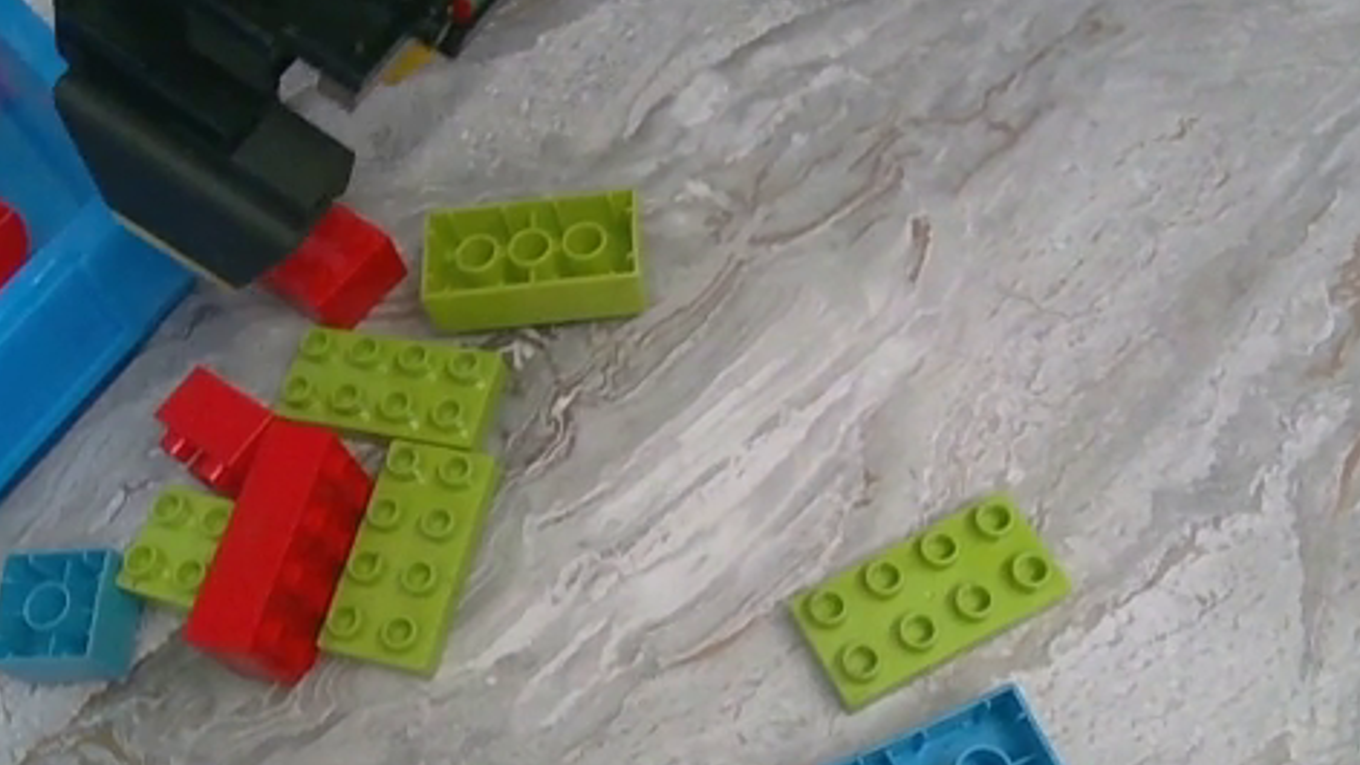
Is the lime green brick at (x=928, y=596) less than 3 inches in width? Format: JSON Answer: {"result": true}
For horizontal centring in the photo, must the lime green brick at (x=928, y=596) travel left or right? Format: JSON Answer: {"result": "left"}
